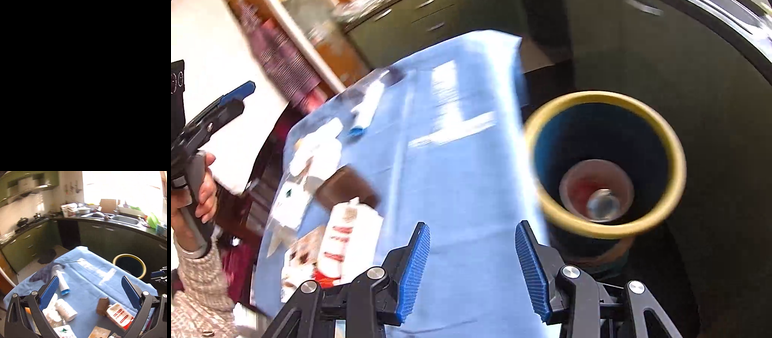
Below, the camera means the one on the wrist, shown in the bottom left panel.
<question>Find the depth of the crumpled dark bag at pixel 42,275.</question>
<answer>I'd estimate 14.7 in.</answer>
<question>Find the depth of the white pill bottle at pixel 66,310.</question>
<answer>I'd estimate 8.2 in.</answer>
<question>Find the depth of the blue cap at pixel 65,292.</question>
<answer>I'd estimate 11.7 in.</answer>
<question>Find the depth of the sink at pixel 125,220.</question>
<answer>I'd estimate 36.2 in.</answer>
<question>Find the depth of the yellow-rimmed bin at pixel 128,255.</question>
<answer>I'd estimate 19.8 in.</answer>
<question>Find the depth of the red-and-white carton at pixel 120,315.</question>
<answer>I'd estimate 6.7 in.</answer>
